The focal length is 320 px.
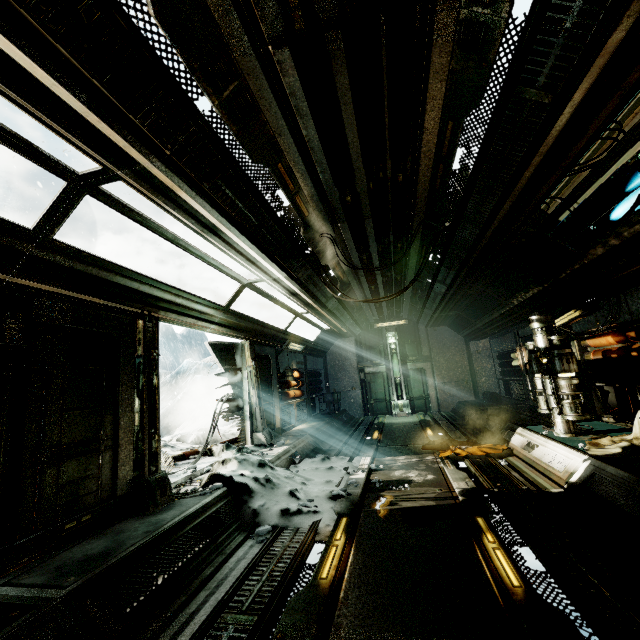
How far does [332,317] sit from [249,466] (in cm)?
628

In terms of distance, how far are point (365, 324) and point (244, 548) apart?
12839 millimetres

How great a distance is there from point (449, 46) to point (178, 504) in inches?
237

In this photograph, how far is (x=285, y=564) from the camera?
3.45m

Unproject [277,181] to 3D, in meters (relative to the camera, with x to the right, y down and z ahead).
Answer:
(-0.56, -1.83, 4.22)

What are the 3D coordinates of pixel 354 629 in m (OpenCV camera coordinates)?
(0.27, 2.41, 2.49)

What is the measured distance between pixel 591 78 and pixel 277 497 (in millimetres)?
5936

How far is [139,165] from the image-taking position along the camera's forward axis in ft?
9.90

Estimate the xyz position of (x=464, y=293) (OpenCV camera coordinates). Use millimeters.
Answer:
(4226, -775, 9359)

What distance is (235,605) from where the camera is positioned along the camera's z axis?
287 centimetres

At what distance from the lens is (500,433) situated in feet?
27.0

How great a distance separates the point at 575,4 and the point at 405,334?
1451cm

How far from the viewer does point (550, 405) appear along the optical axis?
6.42 m

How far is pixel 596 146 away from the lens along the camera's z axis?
14.7 feet

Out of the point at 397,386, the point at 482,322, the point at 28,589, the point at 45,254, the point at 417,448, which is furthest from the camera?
the point at 397,386

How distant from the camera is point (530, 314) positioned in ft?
27.9

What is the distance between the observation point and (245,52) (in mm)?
2723

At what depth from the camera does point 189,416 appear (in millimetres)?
19688

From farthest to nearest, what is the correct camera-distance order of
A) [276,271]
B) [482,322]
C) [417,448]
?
[482,322], [417,448], [276,271]

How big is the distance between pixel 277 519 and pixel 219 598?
58.4 inches

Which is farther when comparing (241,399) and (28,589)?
(241,399)

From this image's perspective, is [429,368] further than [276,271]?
Yes

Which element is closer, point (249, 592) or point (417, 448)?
point (249, 592)
